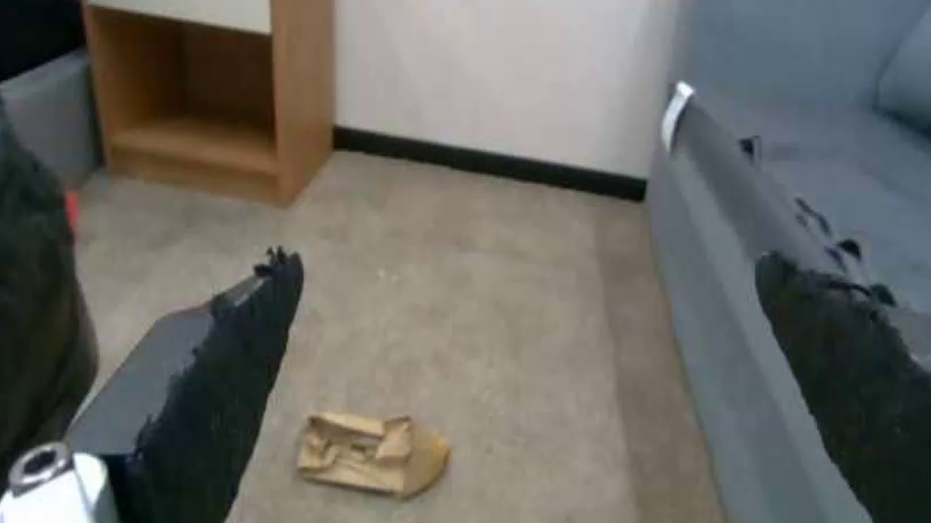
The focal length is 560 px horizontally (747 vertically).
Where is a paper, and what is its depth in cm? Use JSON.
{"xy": [371, 452], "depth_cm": 67.5}
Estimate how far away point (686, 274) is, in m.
0.92
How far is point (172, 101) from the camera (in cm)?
138.6
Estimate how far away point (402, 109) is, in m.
1.45
